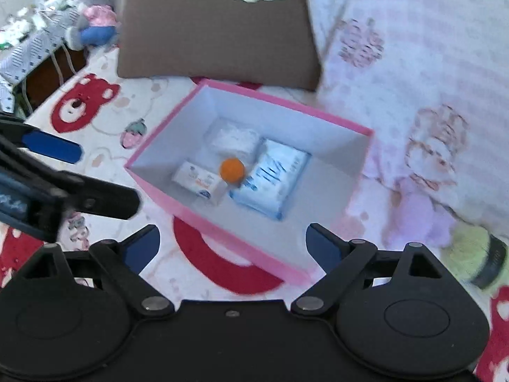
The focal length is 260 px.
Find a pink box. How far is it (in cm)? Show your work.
Location: (336, 143)
Edges: (158, 125), (342, 212)
Apparent size = sqrt((342 - 158)^2 + (212 - 125)^2) = 204 px
True size ≈ 30.7 cm
Distance from the camera = focal length * true size / apparent size = 260 * 30.7 / 204 = 39.1 cm
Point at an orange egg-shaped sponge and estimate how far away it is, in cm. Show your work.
Location: (231, 170)
Edges: (232, 157), (232, 183)
Apparent size = 183 - 157 = 26 px
True size ≈ 4.1 cm
Distance from the camera = focal length * true size / apparent size = 260 * 4.1 / 26 = 41.0 cm
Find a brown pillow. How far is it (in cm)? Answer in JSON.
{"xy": [182, 22], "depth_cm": 51.0}
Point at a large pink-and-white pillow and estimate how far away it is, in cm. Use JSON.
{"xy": [414, 32], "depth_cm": 24.8}
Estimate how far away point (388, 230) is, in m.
0.327
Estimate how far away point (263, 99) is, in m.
0.383
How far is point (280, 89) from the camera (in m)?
0.518
